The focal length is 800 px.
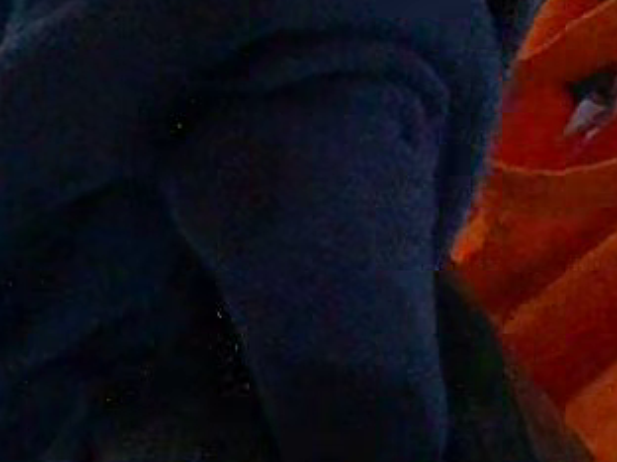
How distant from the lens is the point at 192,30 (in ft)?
0.199

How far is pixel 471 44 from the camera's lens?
66mm

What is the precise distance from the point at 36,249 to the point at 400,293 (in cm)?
3.5

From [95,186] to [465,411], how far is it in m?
0.036

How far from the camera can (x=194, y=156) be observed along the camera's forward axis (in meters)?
0.061

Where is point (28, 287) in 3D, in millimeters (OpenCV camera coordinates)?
(-27, 5, 75)

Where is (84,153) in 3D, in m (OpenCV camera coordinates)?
(-0.019, -0.006, 0.065)

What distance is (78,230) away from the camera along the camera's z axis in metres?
0.072

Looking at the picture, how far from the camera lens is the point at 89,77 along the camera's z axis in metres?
0.063

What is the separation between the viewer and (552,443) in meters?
0.062

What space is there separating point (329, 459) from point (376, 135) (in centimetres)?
2.4

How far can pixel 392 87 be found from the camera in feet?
0.202

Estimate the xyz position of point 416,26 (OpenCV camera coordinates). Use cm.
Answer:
(0.8, -1.6, 6.2)

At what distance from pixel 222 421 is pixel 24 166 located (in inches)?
1.07

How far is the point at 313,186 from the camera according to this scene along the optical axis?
0.058 m

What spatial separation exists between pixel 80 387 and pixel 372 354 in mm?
38

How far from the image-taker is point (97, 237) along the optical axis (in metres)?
0.071

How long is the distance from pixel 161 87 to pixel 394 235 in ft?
0.071
